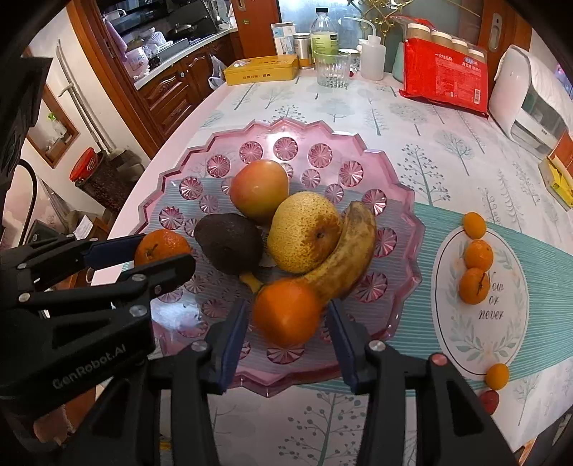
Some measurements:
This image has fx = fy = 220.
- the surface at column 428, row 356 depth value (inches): 6.7
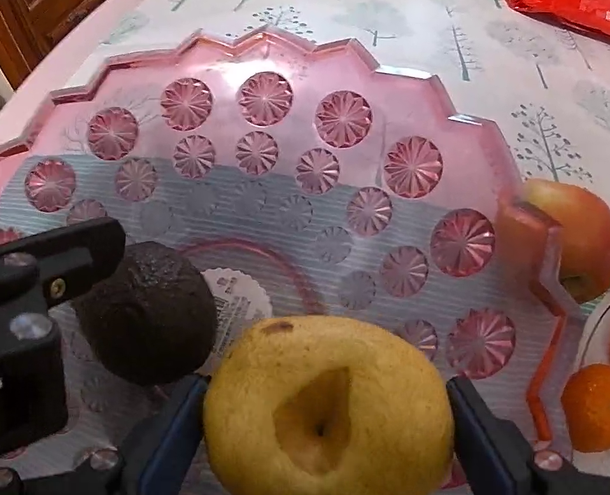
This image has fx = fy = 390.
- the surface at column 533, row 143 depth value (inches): 9.6
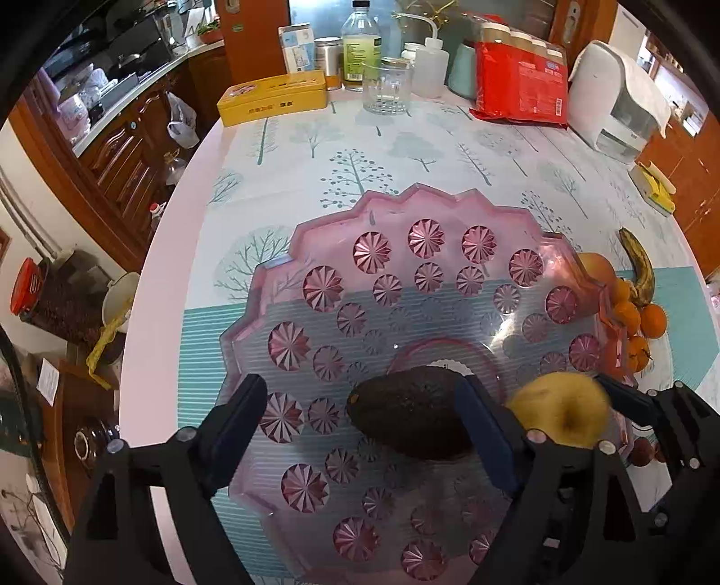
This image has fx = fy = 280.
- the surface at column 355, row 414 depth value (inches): 5.7
